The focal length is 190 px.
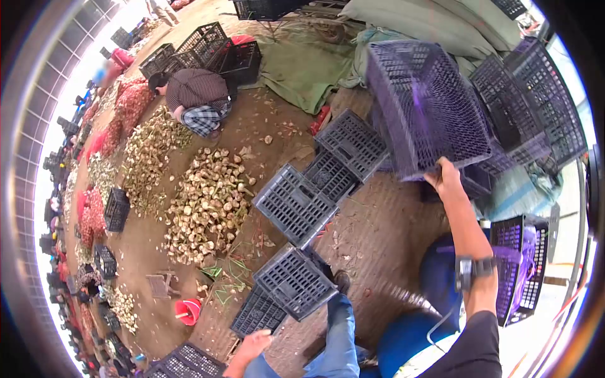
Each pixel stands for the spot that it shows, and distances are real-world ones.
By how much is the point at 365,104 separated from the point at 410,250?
109.0 cm

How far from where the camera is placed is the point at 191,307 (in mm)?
1111

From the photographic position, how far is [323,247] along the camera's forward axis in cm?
114.8

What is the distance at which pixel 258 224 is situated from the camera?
120.6 centimetres

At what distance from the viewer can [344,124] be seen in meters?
0.814

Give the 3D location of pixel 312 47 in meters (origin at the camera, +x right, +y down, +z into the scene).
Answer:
(0.065, -1.538, 1.608)

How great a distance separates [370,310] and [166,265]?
5.570 ft

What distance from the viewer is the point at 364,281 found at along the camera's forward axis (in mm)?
1083

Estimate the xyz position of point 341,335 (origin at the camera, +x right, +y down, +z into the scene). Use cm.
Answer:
(13.7, 55.1, 60.1)

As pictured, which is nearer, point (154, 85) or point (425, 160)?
point (425, 160)

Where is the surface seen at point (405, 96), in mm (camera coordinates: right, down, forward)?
(279, -277, 447)

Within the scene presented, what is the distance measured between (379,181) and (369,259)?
49.3 centimetres

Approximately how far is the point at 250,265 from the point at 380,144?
3.388 feet

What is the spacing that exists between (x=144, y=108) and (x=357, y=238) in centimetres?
280.6

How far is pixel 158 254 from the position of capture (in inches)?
53.03

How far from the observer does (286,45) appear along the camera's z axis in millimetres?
1631

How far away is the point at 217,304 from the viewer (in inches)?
45.33

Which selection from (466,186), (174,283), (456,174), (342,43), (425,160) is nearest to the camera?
(456,174)

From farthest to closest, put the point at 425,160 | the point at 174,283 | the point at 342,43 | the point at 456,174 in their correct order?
the point at 342,43, the point at 174,283, the point at 425,160, the point at 456,174

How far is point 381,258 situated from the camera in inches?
43.27

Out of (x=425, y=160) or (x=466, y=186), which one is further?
(x=466, y=186)

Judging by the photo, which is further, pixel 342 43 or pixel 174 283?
pixel 342 43

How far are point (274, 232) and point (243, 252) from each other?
0.828ft
